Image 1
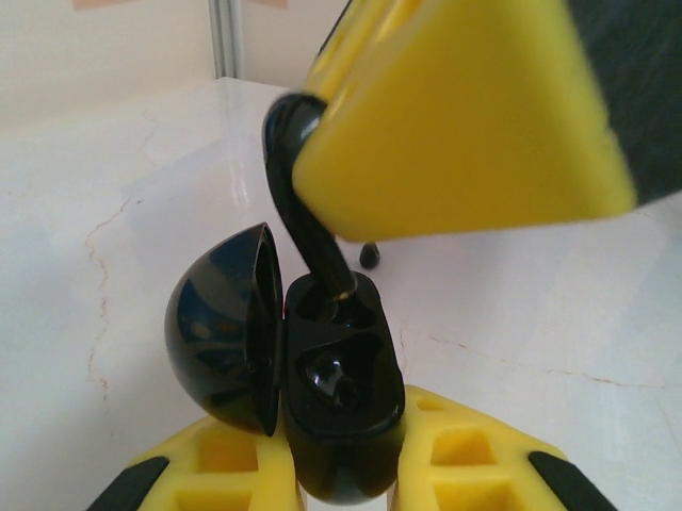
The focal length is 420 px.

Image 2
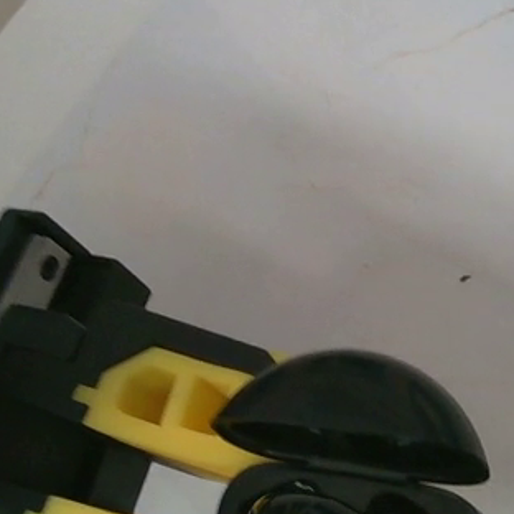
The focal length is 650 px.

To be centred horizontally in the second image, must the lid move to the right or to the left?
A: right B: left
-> B
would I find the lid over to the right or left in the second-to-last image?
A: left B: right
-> A
